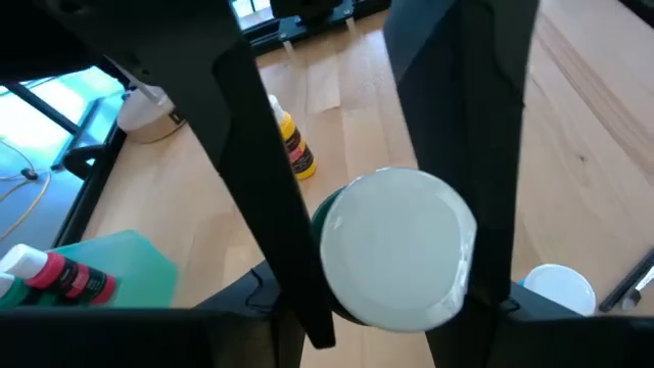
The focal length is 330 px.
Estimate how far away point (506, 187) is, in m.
0.062
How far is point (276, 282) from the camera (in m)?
0.069
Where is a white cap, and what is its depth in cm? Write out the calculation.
Location: (24, 261)
Edge pixels: (18, 276), (27, 247)
Size in the image = √((27 - 18)² + (276 - 247)²) = 30 px
Real size ≈ 2.7 cm
Distance from the camera = focal length · real size / size in the image = 330 · 2.7 / 30 = 29.7 cm
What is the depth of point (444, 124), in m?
0.067
